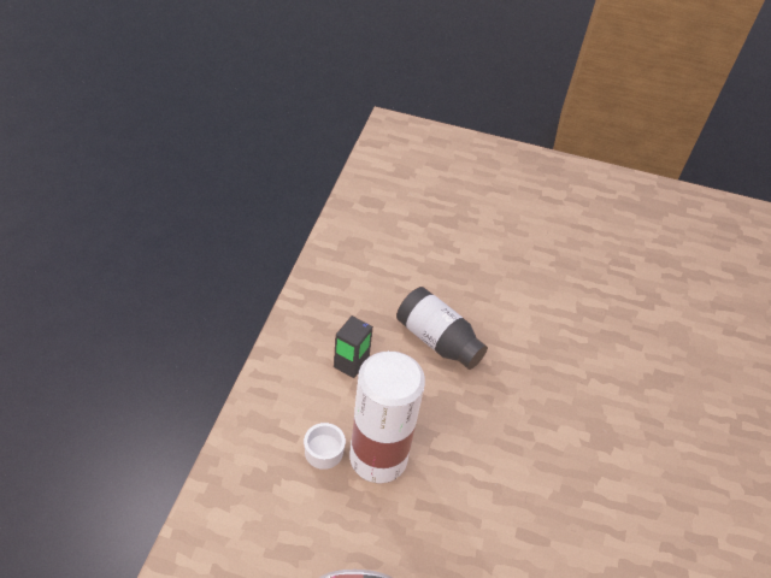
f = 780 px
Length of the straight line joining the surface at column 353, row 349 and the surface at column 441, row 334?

Around 0.093 metres

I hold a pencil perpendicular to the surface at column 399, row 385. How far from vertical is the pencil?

Around 0 deg

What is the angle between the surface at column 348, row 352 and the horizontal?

Around 90 deg

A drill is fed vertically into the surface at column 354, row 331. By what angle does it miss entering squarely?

Around 0 deg

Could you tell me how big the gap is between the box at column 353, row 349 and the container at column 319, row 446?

Around 0.068 metres

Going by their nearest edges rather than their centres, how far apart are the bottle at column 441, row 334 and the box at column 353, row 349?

Around 0.049 metres

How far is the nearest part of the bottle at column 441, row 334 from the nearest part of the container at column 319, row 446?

Around 0.135 metres

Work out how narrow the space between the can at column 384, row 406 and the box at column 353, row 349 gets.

Around 0.064 metres

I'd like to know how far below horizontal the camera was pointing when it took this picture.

Around 48 deg

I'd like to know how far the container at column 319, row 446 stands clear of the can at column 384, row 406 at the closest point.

Around 0.006 metres

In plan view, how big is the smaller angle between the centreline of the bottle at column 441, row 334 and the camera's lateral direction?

Around 45 deg

